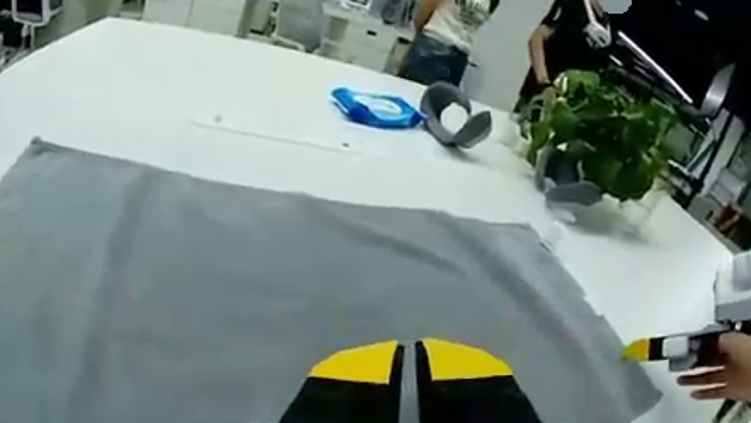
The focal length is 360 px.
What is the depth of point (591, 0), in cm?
143.3
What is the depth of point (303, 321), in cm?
25.2
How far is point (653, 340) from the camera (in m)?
0.314
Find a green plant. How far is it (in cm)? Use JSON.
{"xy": [603, 128], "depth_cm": 67.8}
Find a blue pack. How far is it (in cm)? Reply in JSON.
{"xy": [370, 110], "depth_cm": 66.7}
